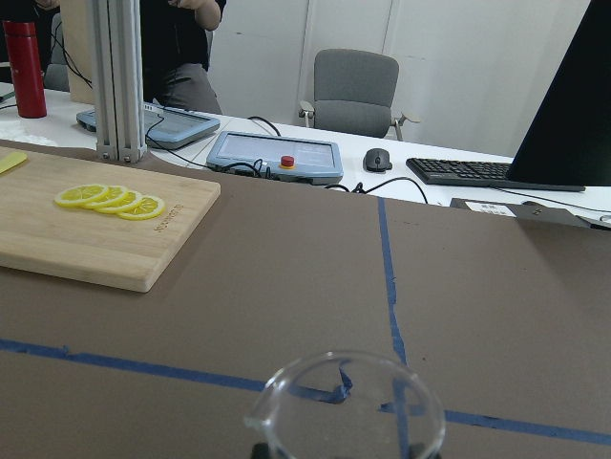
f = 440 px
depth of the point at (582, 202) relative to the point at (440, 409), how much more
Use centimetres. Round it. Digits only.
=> 72
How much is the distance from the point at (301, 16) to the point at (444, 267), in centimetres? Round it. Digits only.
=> 213
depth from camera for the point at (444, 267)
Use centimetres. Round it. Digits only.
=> 53
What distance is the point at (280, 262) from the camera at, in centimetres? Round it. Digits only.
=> 49
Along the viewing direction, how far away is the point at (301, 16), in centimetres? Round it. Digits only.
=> 231
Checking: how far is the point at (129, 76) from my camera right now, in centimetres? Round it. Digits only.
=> 60
